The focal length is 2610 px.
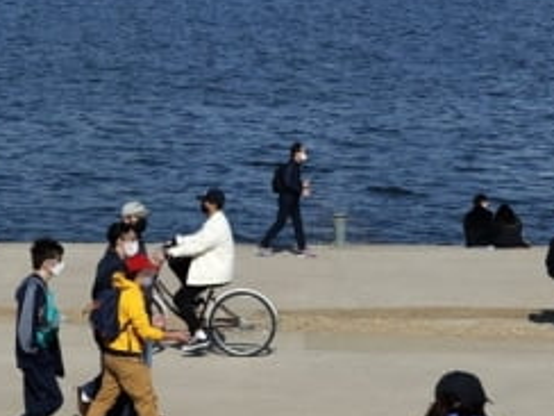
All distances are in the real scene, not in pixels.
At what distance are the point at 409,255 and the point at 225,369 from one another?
847 centimetres

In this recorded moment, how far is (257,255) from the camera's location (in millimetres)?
29835

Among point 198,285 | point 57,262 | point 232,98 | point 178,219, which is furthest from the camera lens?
point 232,98

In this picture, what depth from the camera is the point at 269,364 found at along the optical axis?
2191cm

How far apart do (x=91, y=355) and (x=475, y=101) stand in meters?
47.7

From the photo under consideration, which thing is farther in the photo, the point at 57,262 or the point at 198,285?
the point at 198,285

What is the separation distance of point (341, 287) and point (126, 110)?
39.2 m

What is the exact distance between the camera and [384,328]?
968 inches

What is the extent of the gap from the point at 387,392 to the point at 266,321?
1920mm

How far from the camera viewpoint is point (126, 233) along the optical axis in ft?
62.6

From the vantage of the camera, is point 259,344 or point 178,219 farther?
point 178,219

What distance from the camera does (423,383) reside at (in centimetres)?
2102

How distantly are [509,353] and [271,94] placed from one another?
48740 millimetres

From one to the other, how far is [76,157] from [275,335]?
32841 millimetres

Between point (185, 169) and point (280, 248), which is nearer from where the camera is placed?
point (280, 248)

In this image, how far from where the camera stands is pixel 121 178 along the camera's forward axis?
52.0 meters

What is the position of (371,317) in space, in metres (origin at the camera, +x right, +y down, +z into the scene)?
(0.93, 1.08, 25.89)

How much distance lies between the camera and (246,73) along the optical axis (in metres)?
77.6

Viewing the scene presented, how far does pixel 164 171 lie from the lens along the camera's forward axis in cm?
5300

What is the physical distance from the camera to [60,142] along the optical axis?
58766 mm

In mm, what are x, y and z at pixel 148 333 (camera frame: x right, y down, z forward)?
(-854, 832, 17357)

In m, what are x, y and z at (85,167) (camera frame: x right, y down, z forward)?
(-3.98, -0.85, 54.04)

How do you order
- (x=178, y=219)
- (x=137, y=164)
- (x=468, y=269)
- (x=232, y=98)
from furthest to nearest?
1. (x=232, y=98)
2. (x=137, y=164)
3. (x=178, y=219)
4. (x=468, y=269)
